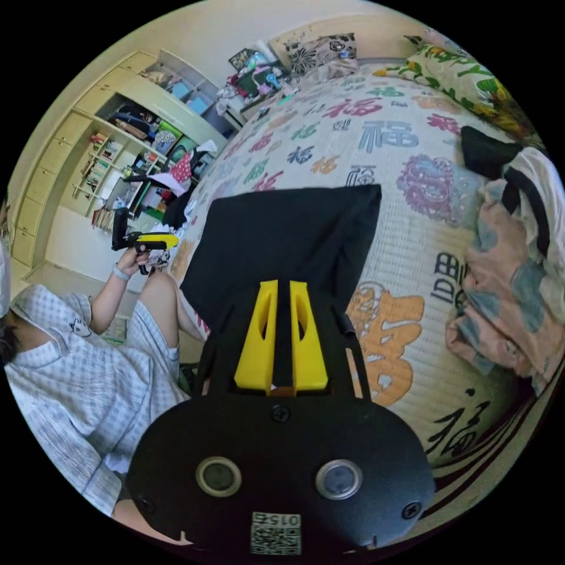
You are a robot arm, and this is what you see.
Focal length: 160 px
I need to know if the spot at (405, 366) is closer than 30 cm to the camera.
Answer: yes
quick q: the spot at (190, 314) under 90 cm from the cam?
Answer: yes
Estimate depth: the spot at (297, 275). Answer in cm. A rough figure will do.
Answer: 27 cm
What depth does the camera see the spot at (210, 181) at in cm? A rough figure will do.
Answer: 69 cm
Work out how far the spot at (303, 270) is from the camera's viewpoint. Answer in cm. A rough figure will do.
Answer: 26 cm
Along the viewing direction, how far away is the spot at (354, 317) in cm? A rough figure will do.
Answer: 21 cm
